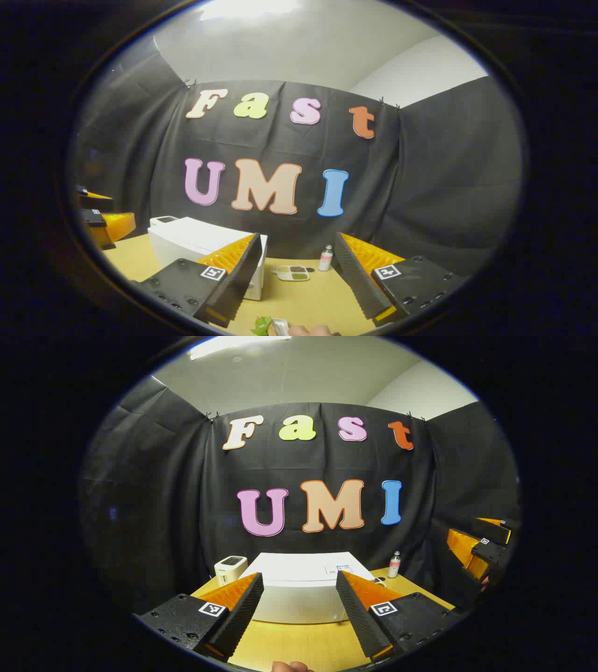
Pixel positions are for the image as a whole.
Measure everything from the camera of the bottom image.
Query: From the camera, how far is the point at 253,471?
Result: 30.5 in
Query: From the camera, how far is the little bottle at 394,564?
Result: 23.3 in
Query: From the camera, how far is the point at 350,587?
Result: 4.1 in
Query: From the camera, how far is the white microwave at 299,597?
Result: 13.6 in
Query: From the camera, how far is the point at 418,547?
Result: 26.1 in
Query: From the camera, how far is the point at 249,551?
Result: 30.7 in
